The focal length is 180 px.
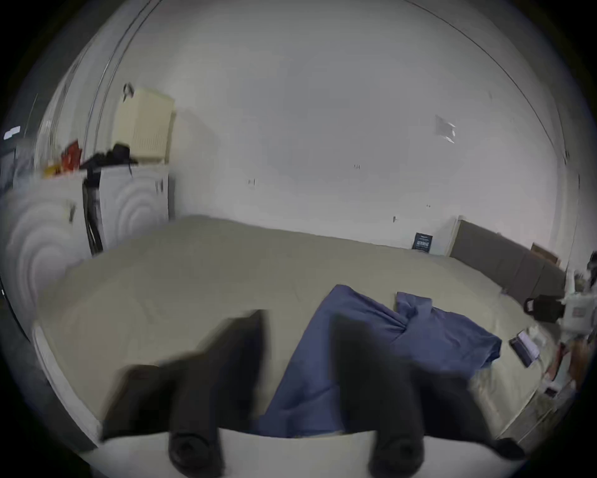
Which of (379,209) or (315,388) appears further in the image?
(379,209)

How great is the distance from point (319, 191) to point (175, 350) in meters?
1.041

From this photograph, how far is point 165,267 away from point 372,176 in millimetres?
1164

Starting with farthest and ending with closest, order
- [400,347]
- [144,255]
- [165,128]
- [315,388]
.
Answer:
1. [165,128]
2. [144,255]
3. [400,347]
4. [315,388]

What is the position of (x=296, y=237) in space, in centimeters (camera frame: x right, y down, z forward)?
(-1.3, -0.8, 99.7)

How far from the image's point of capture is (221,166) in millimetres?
1043

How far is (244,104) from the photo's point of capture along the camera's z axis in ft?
2.977

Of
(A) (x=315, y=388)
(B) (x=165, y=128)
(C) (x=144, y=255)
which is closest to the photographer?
(A) (x=315, y=388)

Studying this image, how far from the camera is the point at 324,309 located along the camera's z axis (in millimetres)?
420

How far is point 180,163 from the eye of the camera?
1.033 m

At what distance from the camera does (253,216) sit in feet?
3.730

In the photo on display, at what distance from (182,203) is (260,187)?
620 mm

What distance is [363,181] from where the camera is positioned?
40.97 inches

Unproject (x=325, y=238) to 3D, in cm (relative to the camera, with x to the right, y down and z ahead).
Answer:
(15.8, -0.1, 105.3)

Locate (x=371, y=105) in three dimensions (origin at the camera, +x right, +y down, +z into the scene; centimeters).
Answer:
(46.5, -86.0, 87.6)

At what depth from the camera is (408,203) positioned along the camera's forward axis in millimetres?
1063

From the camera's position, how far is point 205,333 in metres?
0.297

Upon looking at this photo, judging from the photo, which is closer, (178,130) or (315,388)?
(315,388)

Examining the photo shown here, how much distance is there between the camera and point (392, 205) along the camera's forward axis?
1.076m

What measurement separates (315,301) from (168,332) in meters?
0.369

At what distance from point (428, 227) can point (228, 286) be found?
134.8cm

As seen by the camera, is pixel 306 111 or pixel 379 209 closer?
pixel 306 111

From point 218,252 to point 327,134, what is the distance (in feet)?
2.943
